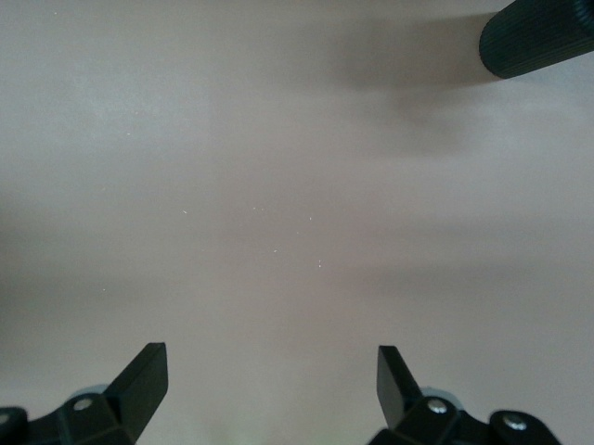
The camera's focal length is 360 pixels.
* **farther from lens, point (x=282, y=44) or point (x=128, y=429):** point (x=282, y=44)
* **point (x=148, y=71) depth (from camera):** 20.8 inches
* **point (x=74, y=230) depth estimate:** 22.7 inches
